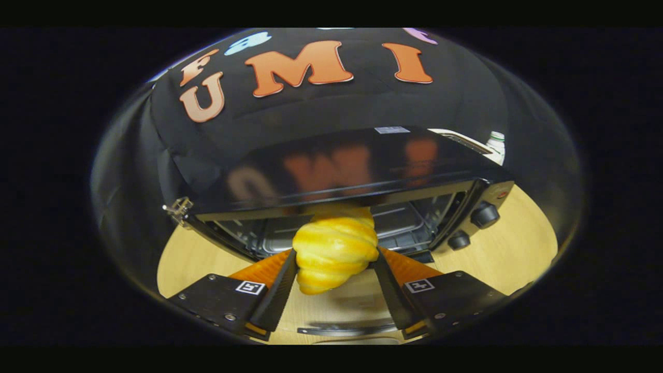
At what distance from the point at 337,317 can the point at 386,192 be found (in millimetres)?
211

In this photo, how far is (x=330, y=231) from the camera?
13.4 centimetres

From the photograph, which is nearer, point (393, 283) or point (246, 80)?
point (393, 283)

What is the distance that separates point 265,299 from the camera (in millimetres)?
67

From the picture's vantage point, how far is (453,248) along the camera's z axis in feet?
0.585

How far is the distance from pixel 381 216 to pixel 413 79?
0.635m

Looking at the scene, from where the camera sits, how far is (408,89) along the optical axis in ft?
1.630

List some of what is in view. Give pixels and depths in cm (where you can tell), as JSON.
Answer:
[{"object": "open toaster oven", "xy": [342, 171], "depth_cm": 15.7}, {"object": "wooden table", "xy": [518, 248]}, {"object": "bottle", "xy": [496, 145]}, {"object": "yellow croissant", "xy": [336, 248], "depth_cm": 12.2}]

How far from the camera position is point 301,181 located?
154mm

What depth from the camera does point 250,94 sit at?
0.505 metres

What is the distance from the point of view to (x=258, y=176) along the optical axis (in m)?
0.183

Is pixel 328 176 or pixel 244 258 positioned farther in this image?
pixel 244 258

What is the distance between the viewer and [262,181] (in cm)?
17.0

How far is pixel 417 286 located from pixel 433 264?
0.203 m

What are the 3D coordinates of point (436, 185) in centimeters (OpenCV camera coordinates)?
(7.8, -0.7, 11.5)

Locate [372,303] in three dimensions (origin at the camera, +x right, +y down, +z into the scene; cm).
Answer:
(5.2, 17.9, 18.6)

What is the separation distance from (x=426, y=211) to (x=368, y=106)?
0.548 metres

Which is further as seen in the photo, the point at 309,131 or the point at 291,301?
the point at 309,131
